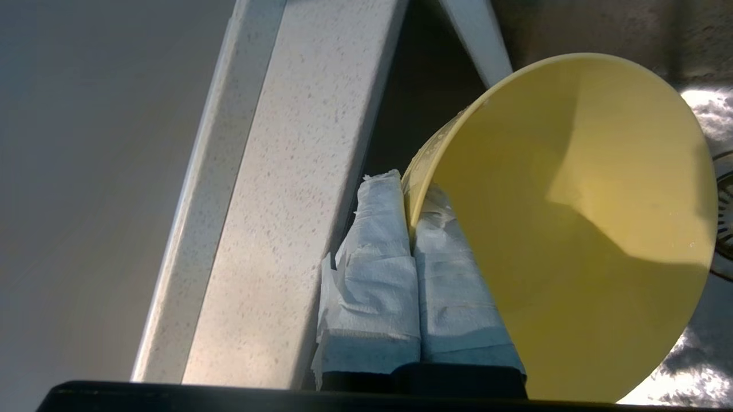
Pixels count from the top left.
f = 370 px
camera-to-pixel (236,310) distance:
33.6 centimetres
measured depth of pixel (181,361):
36.7 centimetres
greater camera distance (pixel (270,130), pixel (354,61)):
pixel (270,130)
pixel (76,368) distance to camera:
33.0 centimetres
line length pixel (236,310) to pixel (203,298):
5.8 centimetres
